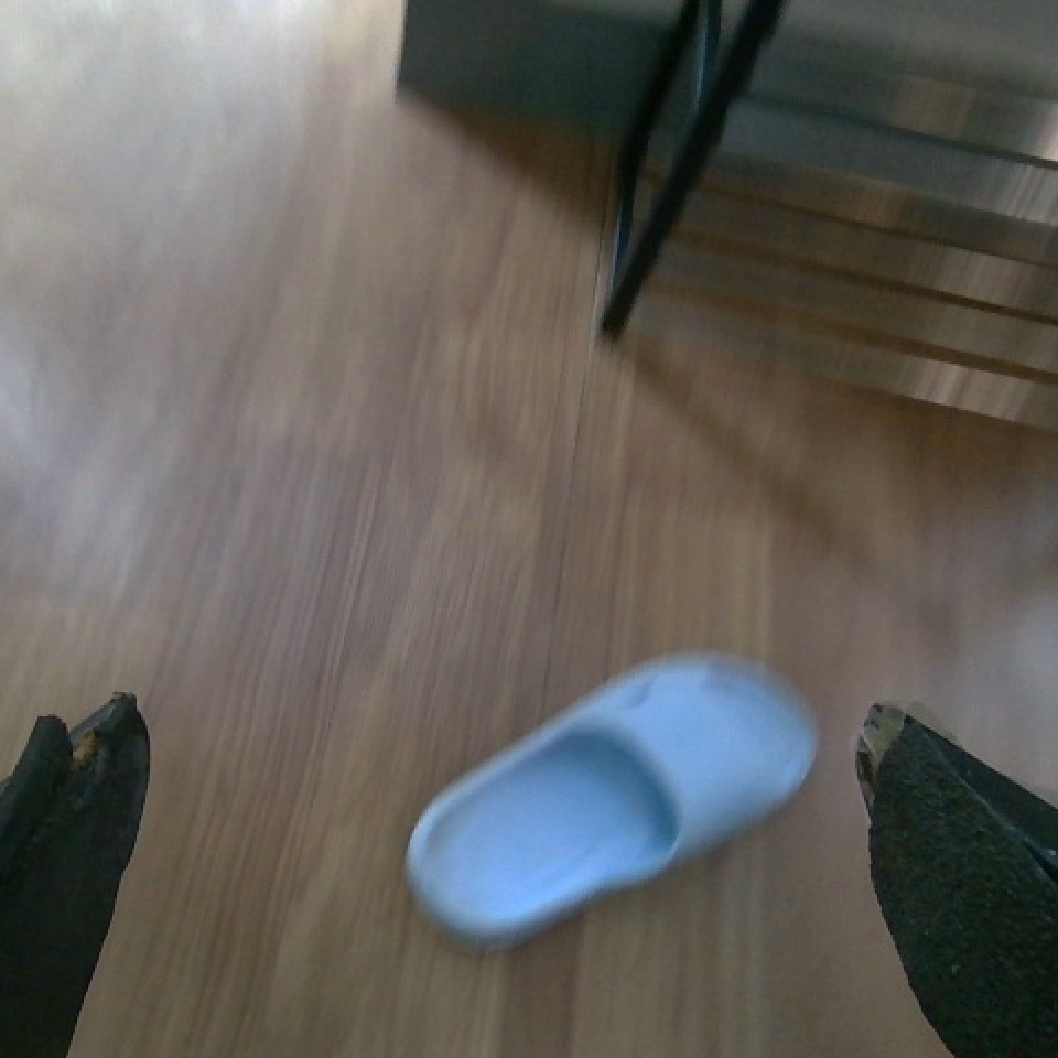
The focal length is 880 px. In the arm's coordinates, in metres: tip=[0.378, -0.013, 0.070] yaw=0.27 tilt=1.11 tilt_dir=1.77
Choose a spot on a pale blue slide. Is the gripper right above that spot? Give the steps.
Pale blue slide: pixel (666, 761)
Spot straight below the gripper: (294, 1029)
Error right in the image ≈ 0.200 m
Error up in the image ≈ 0.137 m
Image right, in the arm's axes = (cos(yaw), sin(yaw)) = (cos(0.27), sin(0.27)) = (0.964, 0.267)
Image up, in the arm's axes = (-sin(yaw), cos(yaw)) = (-0.267, 0.964)
Move = error right * image right + error up * image up = 0.200 * (0.964, 0.267) + 0.137 * (-0.267, 0.964) = (0.156, 0.185) m
Goal = tip + move = (0.378, -0.013) + (0.156, 0.185) = (0.534, 0.172) m
Length of the move = sqrt(0.156^2 + 0.185^2) = 0.242 m
Lined up (within 0.02 m)? 0.242 >= 0.02, so no
